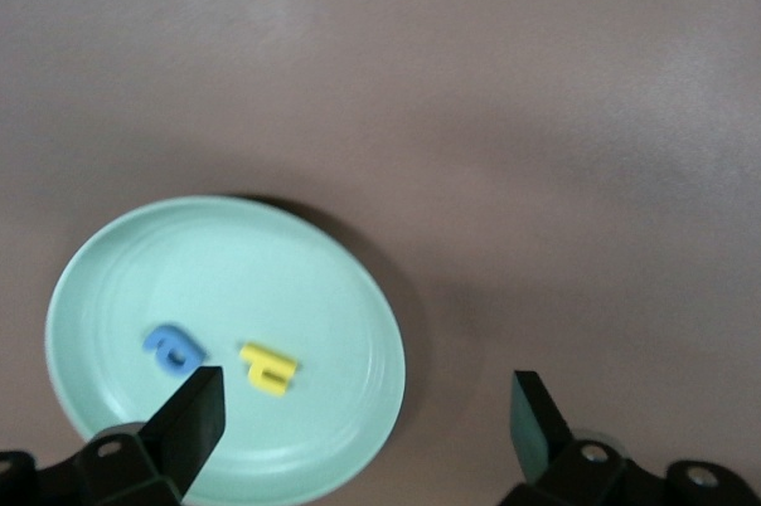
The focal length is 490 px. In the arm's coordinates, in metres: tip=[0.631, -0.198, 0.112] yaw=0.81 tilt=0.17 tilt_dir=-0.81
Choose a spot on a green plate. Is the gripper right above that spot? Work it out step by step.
Green plate: pixel (358, 319)
Where the gripper would land: (382, 266)
Gap right in the image ≈ -0.015 m
Gap up in the image ≈ -0.031 m
Image right, in the arm's axes = (cos(yaw), sin(yaw)) = (cos(0.81), sin(0.81)) = (0.689, 0.724)
Image up, in the arm's axes = (-sin(yaw), cos(yaw)) = (-0.724, 0.689)
Move = gap right × image right + gap up × image up = -0.015 × (0.689, 0.724) + (-0.031) × (-0.724, 0.689) = (0.012, -0.032) m
New position = tip + move = (0.631, -0.198) + (0.012, -0.032) = (0.643, -0.230) m
Distance to move = √(0.012² + (-0.032)²) = 0.034 m
Lined up (within 0.02 m)? 0.034 ≥ 0.02, so no
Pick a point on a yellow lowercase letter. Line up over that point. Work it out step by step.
Yellow lowercase letter: pixel (268, 370)
Where the gripper would land: (382, 266)
Gap right in the image ≈ -0.071 m
Gap up in the image ≈ -0.066 m
Image right, in the arm's axes = (cos(yaw), sin(yaw)) = (cos(0.81), sin(0.81)) = (0.689, 0.724)
Image up, in the arm's axes = (-sin(yaw), cos(yaw)) = (-0.724, 0.689)
Move = gap right × image right + gap up × image up = -0.071 × (0.689, 0.724) + (-0.066) × (-0.724, 0.689) = (-0.001, -0.097) m
New position = tip + move = (0.631, -0.198) + (-0.001, -0.097) = (0.630, -0.295) m
Distance to move = √((-0.001)² + (-0.097)²) = 0.097 m
Already lined up (within 0.02 m)? 0.097 ≥ 0.02, so no
